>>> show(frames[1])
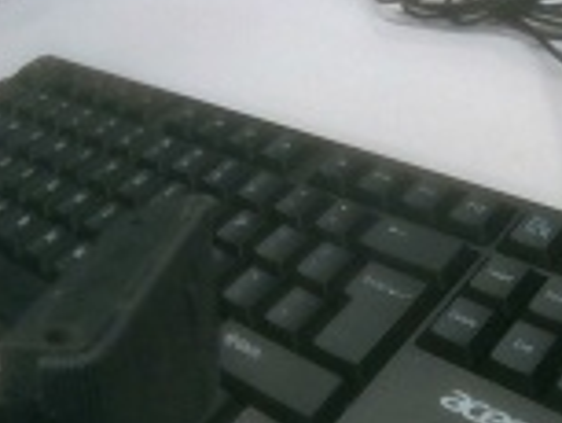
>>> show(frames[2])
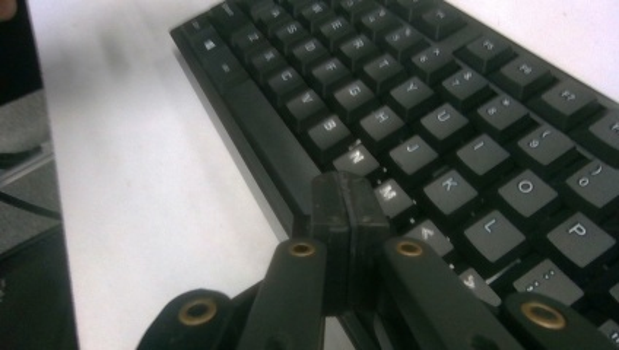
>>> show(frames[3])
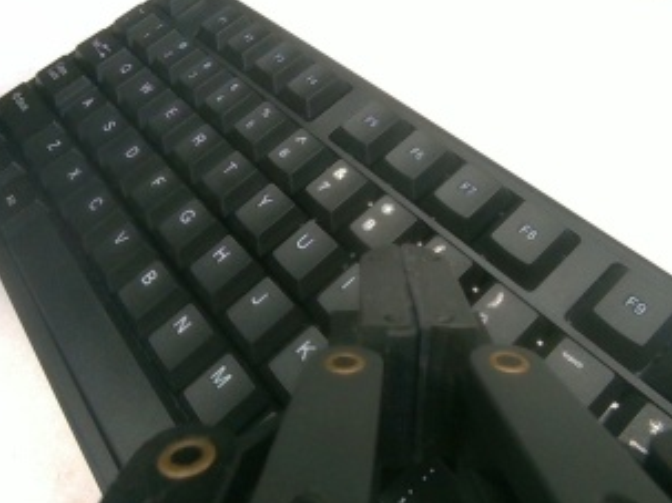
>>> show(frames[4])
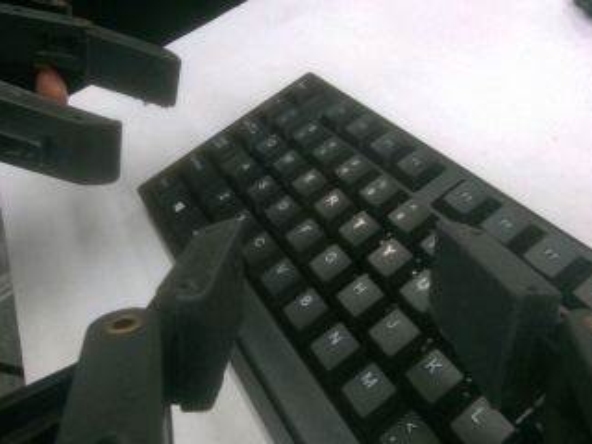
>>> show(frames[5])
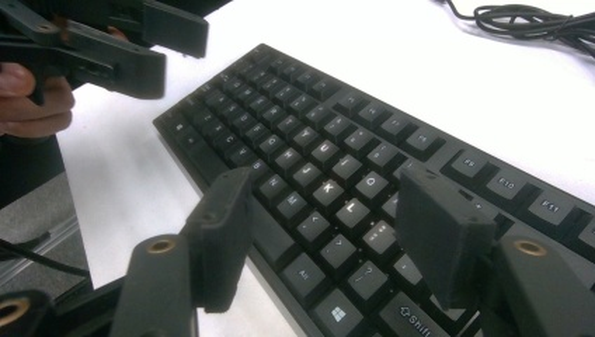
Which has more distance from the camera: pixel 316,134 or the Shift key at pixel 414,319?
pixel 316,134
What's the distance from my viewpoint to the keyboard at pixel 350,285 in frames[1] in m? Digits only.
0.235
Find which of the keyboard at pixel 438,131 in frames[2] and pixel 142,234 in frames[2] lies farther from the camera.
pixel 142,234 in frames[2]
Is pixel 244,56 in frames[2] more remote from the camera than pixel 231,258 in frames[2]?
Yes.
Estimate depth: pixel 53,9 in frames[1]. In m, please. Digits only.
0.550
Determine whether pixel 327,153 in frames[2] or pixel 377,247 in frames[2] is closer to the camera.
pixel 377,247 in frames[2]
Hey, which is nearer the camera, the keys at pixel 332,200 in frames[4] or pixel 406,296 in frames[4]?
pixel 406,296 in frames[4]
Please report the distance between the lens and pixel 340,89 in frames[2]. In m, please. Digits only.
0.143
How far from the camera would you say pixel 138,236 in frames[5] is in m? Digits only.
0.212
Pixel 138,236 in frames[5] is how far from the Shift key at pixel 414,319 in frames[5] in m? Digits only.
0.182
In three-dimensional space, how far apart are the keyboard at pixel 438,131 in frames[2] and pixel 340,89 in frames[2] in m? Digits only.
0.047
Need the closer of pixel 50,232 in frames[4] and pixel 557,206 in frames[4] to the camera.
pixel 557,206 in frames[4]
